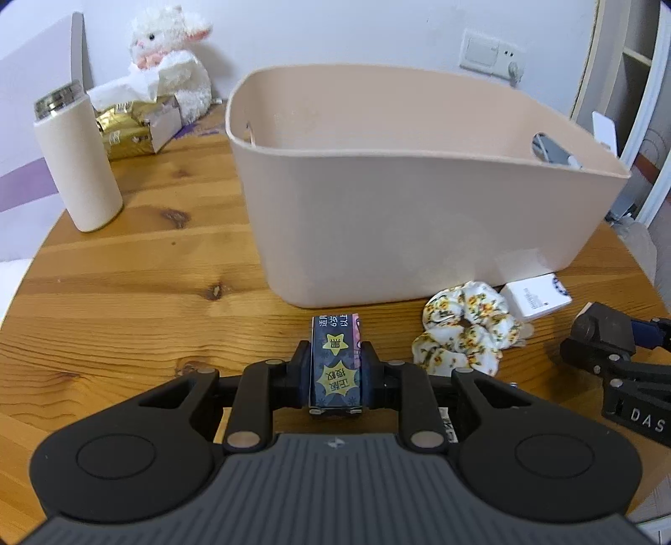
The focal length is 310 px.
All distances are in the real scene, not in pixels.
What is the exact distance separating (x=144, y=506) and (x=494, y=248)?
197 millimetres

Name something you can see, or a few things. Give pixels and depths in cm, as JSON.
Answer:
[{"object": "starred box", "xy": [336, 365], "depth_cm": 12.4}, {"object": "beige bin", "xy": [420, 235], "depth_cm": 15.2}]

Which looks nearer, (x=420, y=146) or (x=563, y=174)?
(x=563, y=174)

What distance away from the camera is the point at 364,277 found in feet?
0.579

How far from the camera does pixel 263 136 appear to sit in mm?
261

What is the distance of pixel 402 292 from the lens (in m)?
0.197

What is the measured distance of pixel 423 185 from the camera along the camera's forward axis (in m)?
0.126

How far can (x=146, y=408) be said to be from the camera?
63 mm

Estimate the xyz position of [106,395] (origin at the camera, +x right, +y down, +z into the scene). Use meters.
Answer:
(-0.149, 0.080, 0.152)

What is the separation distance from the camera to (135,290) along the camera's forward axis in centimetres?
21.1

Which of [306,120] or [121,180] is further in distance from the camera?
[121,180]

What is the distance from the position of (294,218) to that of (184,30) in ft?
1.590

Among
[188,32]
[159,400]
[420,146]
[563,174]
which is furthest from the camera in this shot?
[188,32]

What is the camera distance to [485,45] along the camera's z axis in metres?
0.481

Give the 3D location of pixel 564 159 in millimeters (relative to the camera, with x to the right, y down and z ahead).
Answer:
(227, -113, 233)

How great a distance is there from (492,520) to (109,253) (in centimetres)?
31.6

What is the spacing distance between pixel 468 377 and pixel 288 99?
0.901 feet

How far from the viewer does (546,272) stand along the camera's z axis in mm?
218
